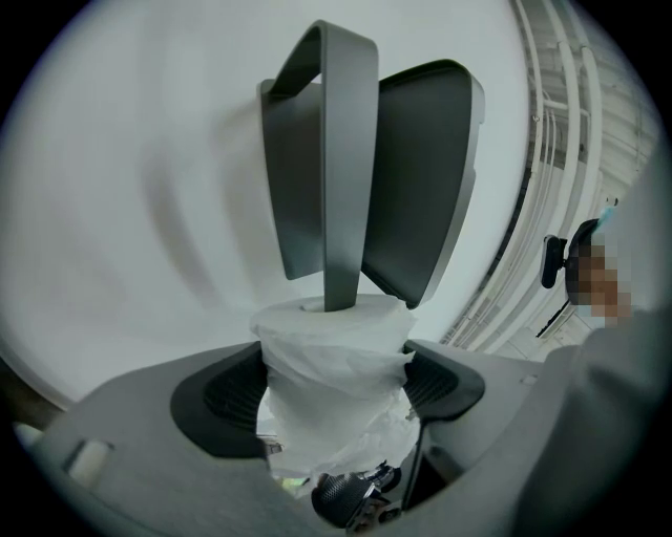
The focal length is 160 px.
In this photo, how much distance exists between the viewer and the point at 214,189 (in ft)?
0.37

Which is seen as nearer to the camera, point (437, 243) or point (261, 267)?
point (437, 243)

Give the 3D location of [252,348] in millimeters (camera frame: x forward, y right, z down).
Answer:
(82, -50, 50)

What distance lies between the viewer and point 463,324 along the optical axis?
4.601 feet

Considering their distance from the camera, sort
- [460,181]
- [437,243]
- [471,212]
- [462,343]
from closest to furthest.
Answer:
1. [460,181]
2. [437,243]
3. [471,212]
4. [462,343]

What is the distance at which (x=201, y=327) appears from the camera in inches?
6.49

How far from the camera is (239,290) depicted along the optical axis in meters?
0.17

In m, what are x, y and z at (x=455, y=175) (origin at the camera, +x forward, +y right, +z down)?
(0.072, 0.069, -0.053)

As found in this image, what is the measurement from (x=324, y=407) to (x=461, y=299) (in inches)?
53.31

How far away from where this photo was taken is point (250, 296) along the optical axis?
0.18m

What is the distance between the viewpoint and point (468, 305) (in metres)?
1.36

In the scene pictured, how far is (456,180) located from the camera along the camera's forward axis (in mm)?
73

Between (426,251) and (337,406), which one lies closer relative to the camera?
(337,406)

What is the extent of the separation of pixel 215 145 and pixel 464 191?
188 millimetres

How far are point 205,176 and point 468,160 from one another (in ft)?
0.63

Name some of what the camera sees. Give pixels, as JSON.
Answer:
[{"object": "full toilet paper roll", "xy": [330, 352]}]

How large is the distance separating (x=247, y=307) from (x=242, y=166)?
0.16 metres

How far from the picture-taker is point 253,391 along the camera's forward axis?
0.07 m
